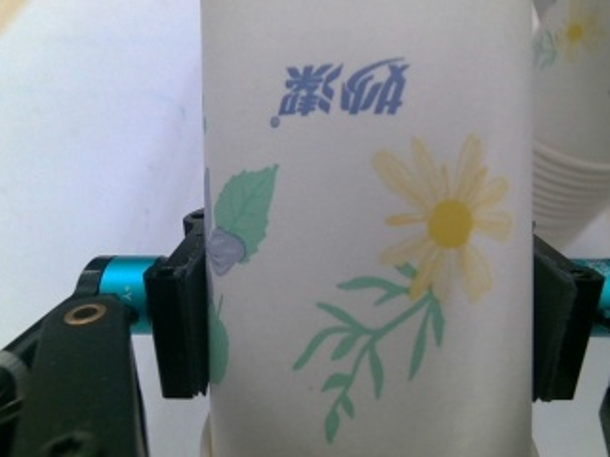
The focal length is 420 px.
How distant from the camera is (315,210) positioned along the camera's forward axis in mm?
65

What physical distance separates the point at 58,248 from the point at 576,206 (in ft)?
0.958

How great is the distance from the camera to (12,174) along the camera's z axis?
301 mm

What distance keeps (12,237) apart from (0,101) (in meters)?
0.147

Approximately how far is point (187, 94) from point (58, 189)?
125 millimetres

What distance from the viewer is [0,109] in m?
0.341

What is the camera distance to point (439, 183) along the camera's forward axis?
0.203 ft

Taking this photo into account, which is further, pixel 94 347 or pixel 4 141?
pixel 4 141

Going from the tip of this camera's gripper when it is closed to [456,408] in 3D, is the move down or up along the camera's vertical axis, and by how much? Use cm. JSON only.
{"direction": "down", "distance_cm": 2.1}

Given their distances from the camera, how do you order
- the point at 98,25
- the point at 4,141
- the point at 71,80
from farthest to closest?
the point at 98,25, the point at 71,80, the point at 4,141

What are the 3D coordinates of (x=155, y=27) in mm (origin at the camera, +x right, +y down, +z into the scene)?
(-144, -194, 401)

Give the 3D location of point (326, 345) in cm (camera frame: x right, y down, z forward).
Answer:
(0.4, 1.9, 6.6)

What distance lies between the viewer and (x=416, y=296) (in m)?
0.063

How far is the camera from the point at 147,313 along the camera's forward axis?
73 millimetres

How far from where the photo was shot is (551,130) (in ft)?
0.537

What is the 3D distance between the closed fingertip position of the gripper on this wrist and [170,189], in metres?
0.209

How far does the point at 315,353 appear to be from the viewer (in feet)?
0.217

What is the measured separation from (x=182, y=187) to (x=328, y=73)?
0.245 meters

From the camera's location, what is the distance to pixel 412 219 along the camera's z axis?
0.205 ft

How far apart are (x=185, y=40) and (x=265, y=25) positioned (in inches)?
14.54

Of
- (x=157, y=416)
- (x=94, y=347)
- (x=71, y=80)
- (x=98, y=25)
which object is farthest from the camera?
(x=98, y=25)

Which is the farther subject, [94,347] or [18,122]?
[18,122]

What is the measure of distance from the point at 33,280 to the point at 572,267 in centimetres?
28.0

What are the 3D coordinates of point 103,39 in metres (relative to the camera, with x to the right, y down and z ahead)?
(-0.189, -0.179, 0.394)

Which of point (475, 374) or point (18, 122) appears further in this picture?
point (18, 122)

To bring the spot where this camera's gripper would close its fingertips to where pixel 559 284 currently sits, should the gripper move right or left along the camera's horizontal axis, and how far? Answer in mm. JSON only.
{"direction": "right", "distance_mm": 30}

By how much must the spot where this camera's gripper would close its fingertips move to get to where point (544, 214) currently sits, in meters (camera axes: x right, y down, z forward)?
(0.099, -0.014, 0.076)
